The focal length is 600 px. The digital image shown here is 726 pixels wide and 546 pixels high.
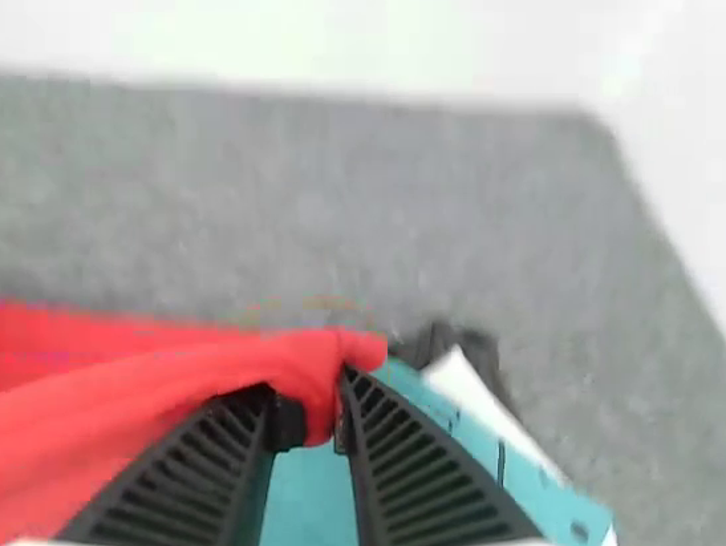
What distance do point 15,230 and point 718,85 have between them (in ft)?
1.759

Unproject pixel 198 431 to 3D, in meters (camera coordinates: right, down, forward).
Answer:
(-0.029, 0.027, 0.105)

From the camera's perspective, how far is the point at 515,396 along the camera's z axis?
15.22 inches

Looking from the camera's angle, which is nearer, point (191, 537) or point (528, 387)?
point (191, 537)

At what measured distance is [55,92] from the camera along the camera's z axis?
42.5cm

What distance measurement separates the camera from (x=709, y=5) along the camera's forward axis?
1.636 feet

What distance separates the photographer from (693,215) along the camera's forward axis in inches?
20.31

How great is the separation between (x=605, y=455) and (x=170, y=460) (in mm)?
347

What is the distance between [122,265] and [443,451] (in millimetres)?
313

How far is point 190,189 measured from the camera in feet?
1.339

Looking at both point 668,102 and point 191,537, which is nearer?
point 191,537

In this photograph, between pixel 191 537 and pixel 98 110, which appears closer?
pixel 191 537

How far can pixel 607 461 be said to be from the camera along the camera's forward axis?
1.244 feet

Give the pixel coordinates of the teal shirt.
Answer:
(528, 490)

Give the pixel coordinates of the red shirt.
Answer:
(94, 388)

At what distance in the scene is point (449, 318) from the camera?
40.4cm

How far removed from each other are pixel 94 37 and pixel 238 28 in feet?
0.333

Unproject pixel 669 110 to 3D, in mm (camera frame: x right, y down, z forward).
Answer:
(271, -143, 545)

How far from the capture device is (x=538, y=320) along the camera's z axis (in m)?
0.422
